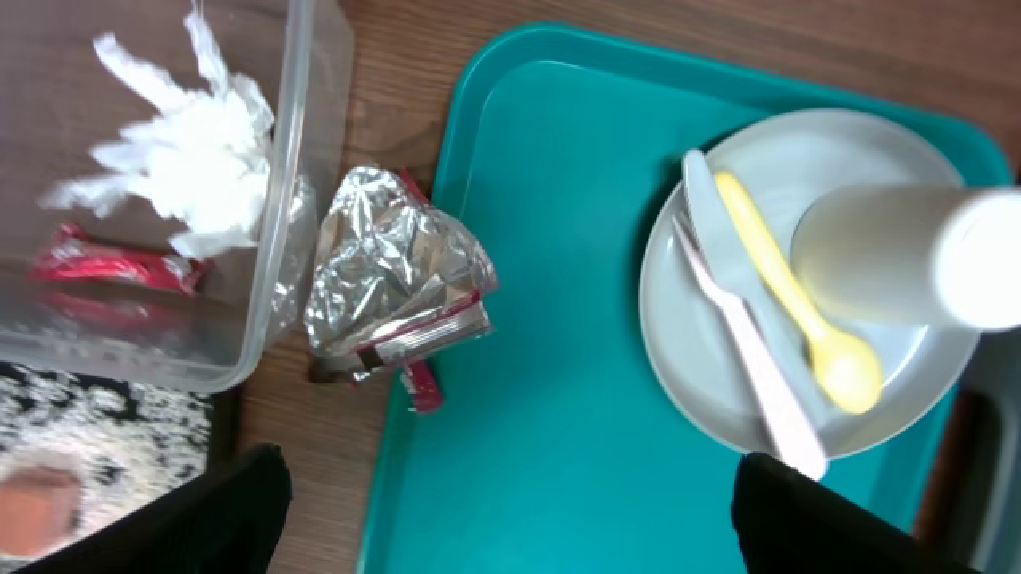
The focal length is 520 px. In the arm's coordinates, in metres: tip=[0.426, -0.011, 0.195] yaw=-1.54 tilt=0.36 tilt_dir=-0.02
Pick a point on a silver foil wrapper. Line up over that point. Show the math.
Silver foil wrapper: pixel (406, 273)
Going straight down, the gripper lands at: (504, 314)
Error right in the picture ≈ -0.048 m
Error up in the picture ≈ 0.024 m
Picture right, in the arm's axes = (cos(yaw), sin(yaw)) = (cos(-1.54), sin(-1.54)) = (0.031, -1.000)
Picture up, in the arm's axes = (-sin(yaw), cos(yaw)) = (1.000, 0.031)
Move = error right · picture right + error up · picture up = -0.048 · (0.031, -1.000) + 0.024 · (1.000, 0.031) = (0.023, 0.049) m
New position = tip + move = (0.426, -0.011) + (0.023, 0.049) = (0.449, 0.038) m
Distance to move = √(0.023² + 0.049²) = 0.054 m
Already lined up (within 0.02 m)? 0.054 ≥ 0.02, so no
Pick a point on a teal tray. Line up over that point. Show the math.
Teal tray: pixel (554, 477)
Going straight down, the gripper lands at: (504, 314)
Error right in the picture ≈ 0.030 m
Error up in the picture ≈ -0.097 m
Picture right, in the arm's axes = (cos(yaw), sin(yaw)) = (cos(-1.54), sin(-1.54)) = (0.031, -1.000)
Picture up, in the arm's axes = (-sin(yaw), cos(yaw)) = (1.000, 0.031)
Move = error right · picture right + error up · picture up = 0.030 · (0.031, -1.000) + (-0.097) · (1.000, 0.031) = (-0.096, -0.033) m
New position = tip + move = (0.426, -0.011) + (-0.096, -0.033) = (0.330, -0.044) m
Distance to move = √((-0.096)² + (-0.033)²) = 0.102 m
Already lined up (within 0.02 m)? 0.102 ≥ 0.02, so no
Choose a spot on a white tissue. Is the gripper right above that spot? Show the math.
White tissue: pixel (185, 160)
Going straight down, the gripper lands at: (504, 314)
Error right in the picture ≈ -0.147 m
Error up in the picture ≈ 0.078 m
Picture right, in the arm's axes = (cos(yaw), sin(yaw)) = (cos(-1.54), sin(-1.54)) = (0.031, -1.000)
Picture up, in the arm's axes = (-sin(yaw), cos(yaw)) = (1.000, 0.031)
Move = error right · picture right + error up · picture up = -0.147 · (0.031, -1.000) + 0.078 · (1.000, 0.031) = (0.073, 0.149) m
New position = tip + move = (0.426, -0.011) + (0.073, 0.149) = (0.499, 0.138) m
Distance to move = √(0.073² + 0.149²) = 0.166 m
Lined up (within 0.02 m)? 0.166 ≥ 0.02, so no
